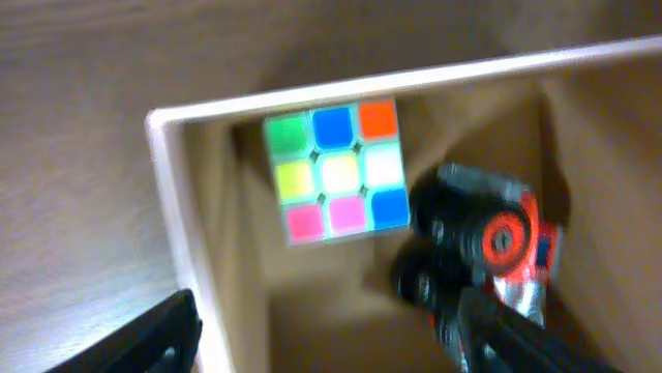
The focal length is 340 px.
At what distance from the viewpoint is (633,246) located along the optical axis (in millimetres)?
152

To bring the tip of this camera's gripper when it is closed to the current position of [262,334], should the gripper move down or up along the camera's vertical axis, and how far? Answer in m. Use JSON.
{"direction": "down", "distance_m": 0.053}

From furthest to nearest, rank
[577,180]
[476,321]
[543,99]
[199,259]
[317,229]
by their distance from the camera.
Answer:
1. [543,99]
2. [577,180]
3. [317,229]
4. [199,259]
5. [476,321]

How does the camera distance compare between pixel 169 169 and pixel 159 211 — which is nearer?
pixel 169 169

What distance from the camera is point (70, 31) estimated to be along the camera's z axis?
0.18m

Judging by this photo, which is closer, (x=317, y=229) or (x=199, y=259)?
(x=199, y=259)

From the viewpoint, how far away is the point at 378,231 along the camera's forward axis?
0.21 m

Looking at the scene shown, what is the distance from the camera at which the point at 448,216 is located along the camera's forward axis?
0.17 metres

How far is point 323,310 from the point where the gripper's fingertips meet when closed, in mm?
128

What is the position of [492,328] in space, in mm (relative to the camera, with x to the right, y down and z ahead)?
(36, 32, 76)

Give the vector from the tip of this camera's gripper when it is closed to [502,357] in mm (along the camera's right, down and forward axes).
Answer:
(38, 4, -22)

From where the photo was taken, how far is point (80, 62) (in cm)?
18.4

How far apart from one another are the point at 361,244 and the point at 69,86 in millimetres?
190

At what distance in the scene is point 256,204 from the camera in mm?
202

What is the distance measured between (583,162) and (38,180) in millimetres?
305

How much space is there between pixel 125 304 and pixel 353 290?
0.14m

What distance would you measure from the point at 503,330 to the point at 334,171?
0.09m

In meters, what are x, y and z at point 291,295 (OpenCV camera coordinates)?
(-0.026, 0.068, 0.212)

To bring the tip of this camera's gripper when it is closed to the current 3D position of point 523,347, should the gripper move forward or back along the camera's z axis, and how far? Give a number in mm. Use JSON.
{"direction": "back", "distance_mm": 31}

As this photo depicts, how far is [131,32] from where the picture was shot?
0.603 feet

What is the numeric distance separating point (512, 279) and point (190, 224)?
149 millimetres

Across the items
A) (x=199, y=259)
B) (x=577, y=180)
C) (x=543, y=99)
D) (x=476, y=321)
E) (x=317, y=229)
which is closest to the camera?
(x=476, y=321)

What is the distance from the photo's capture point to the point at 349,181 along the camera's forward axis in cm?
14.4

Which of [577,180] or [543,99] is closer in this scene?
[577,180]

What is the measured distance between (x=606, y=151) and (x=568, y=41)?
7.9 cm

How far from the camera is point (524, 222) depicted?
0.505 feet

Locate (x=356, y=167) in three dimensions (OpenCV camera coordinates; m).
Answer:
(0.010, -0.009, 0.143)
